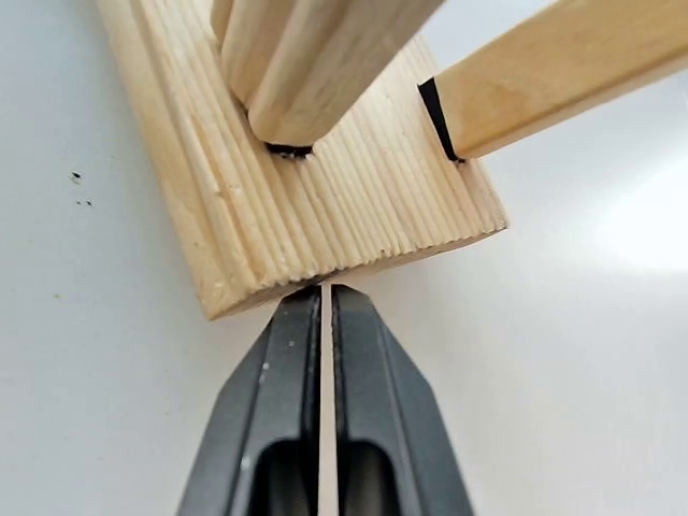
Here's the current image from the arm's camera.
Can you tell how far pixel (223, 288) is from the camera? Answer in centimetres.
The camera is 8.0 cm from pixel (223, 288).
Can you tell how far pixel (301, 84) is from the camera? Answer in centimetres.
Looks like 6.9 cm.
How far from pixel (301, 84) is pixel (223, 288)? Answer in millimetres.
Just about 50 mm.
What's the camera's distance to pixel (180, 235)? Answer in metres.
About 0.089 m from the camera.
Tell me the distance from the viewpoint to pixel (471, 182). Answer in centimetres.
Approximately 13.2 cm.
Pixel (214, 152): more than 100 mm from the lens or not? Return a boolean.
False
